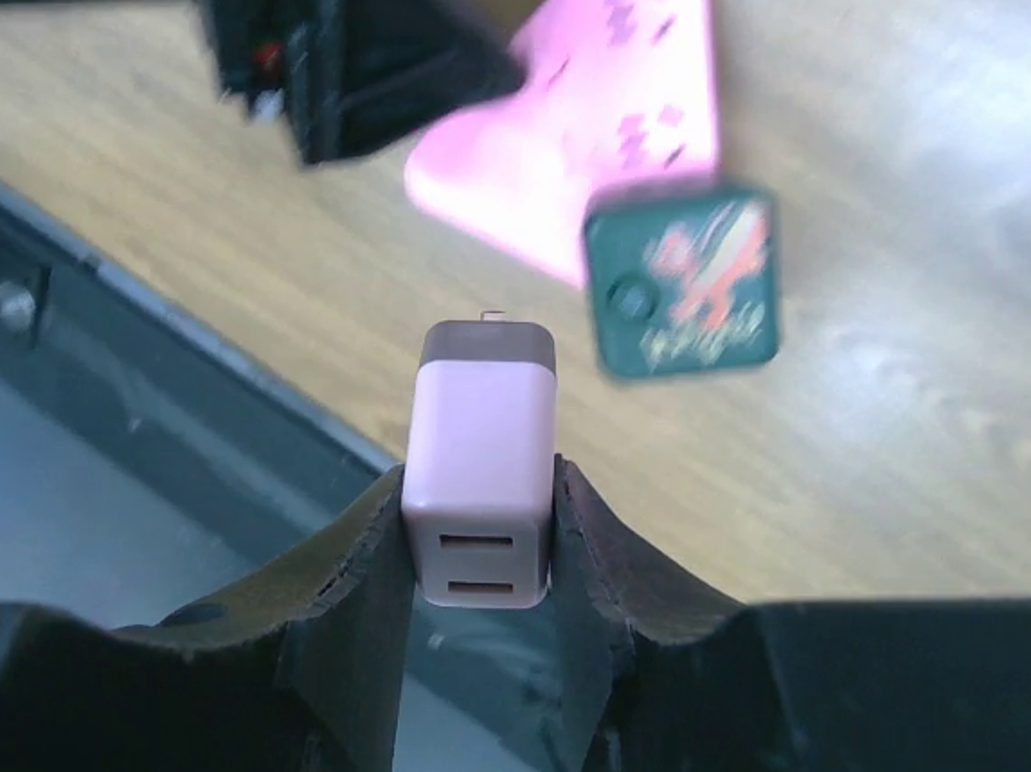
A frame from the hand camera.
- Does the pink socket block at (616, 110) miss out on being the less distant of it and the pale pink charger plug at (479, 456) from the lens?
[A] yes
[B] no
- A
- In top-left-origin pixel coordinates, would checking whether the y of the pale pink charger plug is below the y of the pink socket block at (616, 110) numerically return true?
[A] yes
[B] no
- B
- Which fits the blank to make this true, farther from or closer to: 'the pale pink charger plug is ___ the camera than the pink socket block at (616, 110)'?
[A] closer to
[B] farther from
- A
